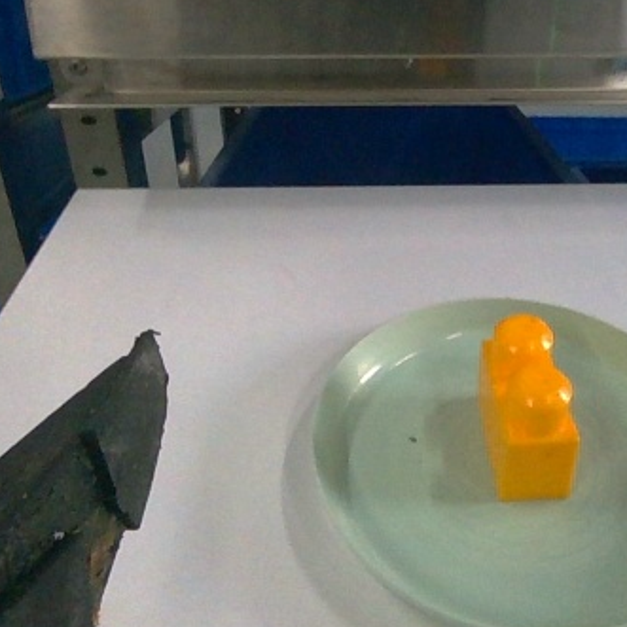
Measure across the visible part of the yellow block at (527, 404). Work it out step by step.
Physical span ≈ 7.7 cm
Opposite edges: (516, 315), (540, 499)
Span in the image = √((540 - 516)² + (499 - 315)²) = 186 px
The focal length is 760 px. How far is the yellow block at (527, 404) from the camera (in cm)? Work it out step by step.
Depth = focal length × physical span / span in the image = 760 × 7.7 / 186 = 31.5 cm
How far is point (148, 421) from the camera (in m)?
0.10
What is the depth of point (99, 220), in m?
0.52
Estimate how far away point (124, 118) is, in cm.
65.2
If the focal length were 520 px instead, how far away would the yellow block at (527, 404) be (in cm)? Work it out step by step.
Depth = focal length × physical span / span in the image = 520 × 7.7 / 186 = 21.5 cm
